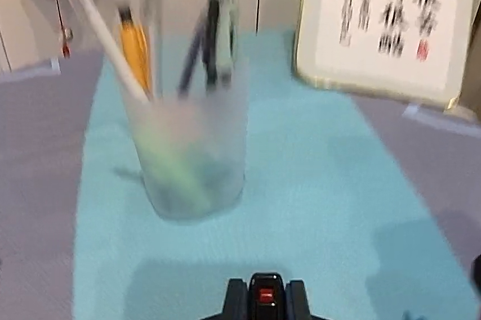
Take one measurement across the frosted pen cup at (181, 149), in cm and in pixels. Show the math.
Real size ~ 6.3 cm
Opposite edges: (138, 157), (245, 138)
Size in the image = sqrt((245 - 138)**2 + (157 - 138)**2) = 109 px
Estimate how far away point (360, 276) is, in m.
0.20
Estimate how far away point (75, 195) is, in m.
0.23
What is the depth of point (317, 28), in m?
0.32
